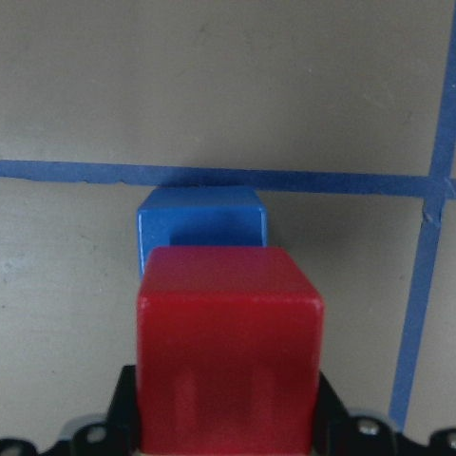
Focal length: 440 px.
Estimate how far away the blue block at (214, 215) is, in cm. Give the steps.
Physical size ≈ 4.9 cm
Opposite edges: (138, 234), (262, 204)
Size in the image = sqrt((262 - 138)^2 + (234 - 204)^2) = 128 px
Distance from the camera = focal length * physical size / size in the image = 440 * 4.9 / 128 = 16.8 cm
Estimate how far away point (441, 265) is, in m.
0.22
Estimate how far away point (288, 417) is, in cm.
12.1
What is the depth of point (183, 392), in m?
0.12
